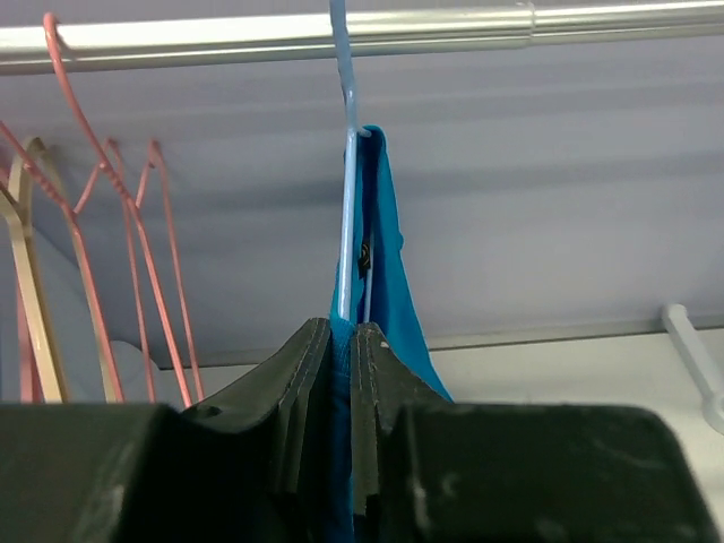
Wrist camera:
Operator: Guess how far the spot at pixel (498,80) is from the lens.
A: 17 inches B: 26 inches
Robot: A: 17 inches
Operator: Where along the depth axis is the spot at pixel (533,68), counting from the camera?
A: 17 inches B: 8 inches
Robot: A: 17 inches
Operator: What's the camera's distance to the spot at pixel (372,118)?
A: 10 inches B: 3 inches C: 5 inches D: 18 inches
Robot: D: 18 inches
